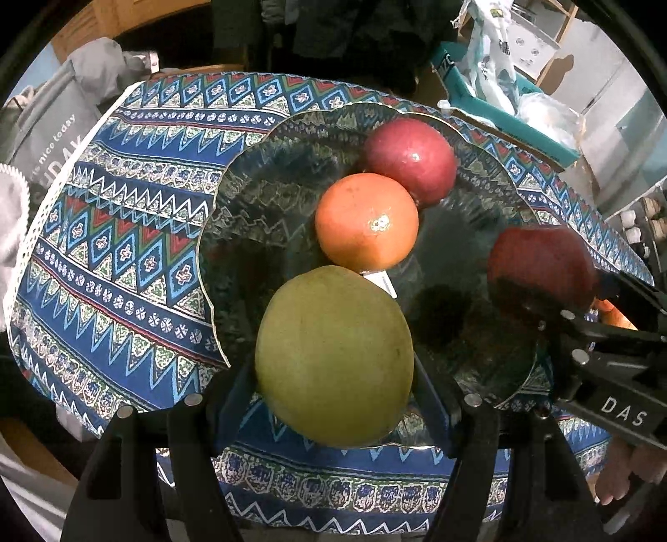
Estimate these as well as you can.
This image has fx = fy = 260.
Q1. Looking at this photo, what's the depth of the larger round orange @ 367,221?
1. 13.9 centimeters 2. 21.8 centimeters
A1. 1

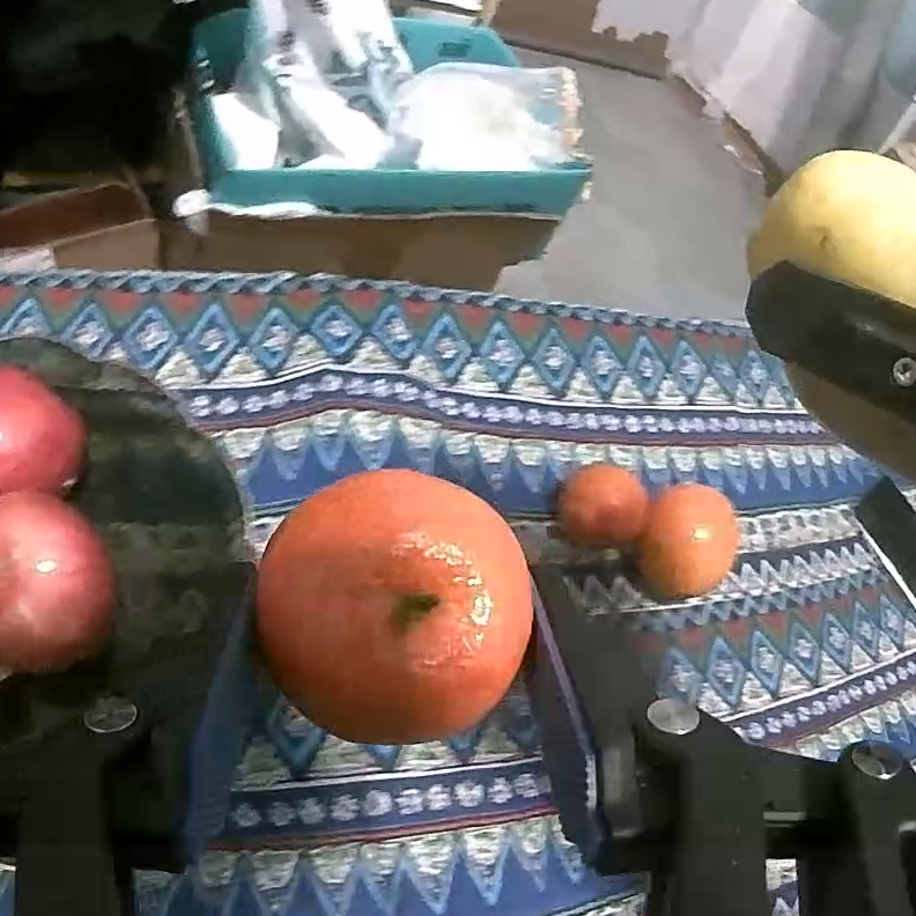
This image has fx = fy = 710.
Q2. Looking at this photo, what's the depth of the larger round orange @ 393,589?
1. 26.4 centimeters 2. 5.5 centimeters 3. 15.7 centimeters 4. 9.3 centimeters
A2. 4

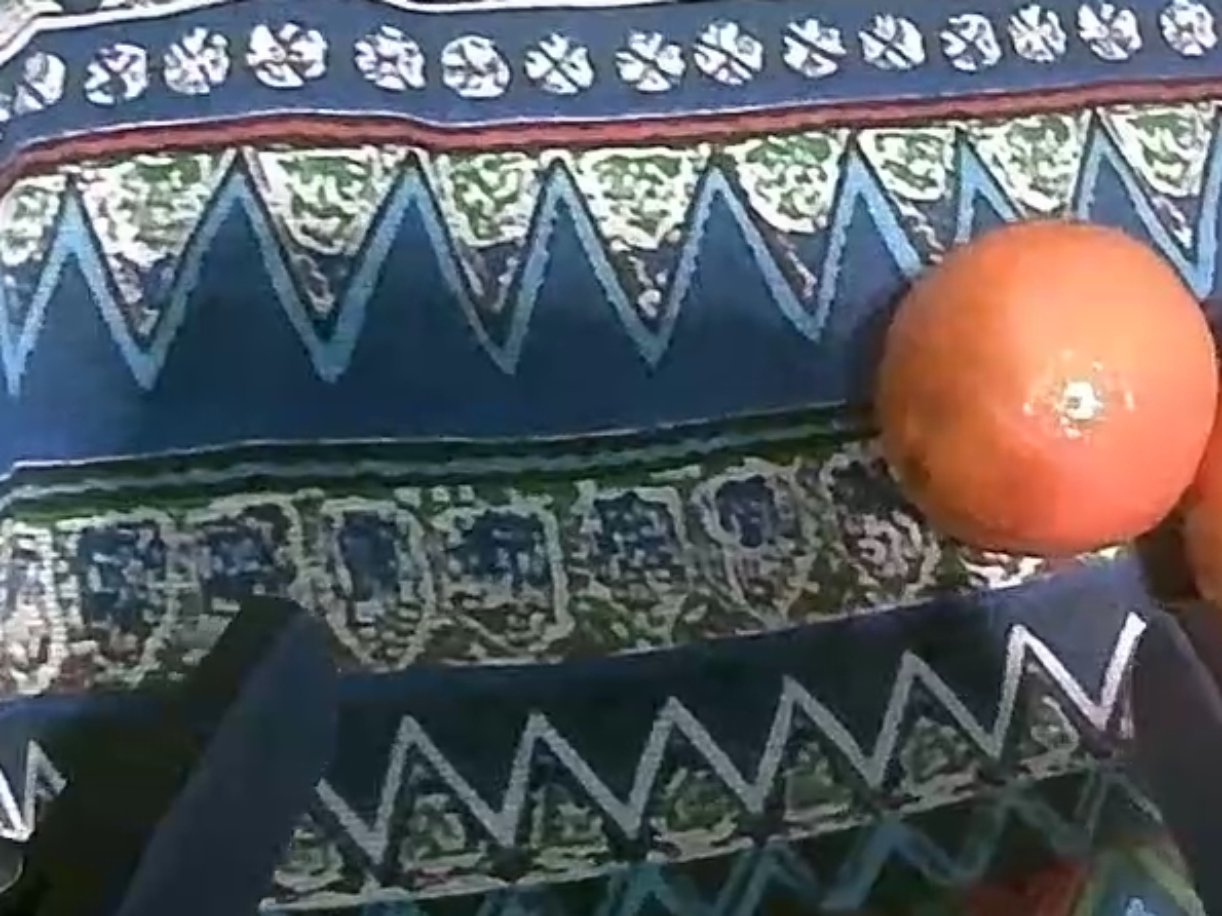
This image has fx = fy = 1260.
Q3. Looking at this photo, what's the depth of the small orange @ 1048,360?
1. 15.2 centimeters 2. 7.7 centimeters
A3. 1

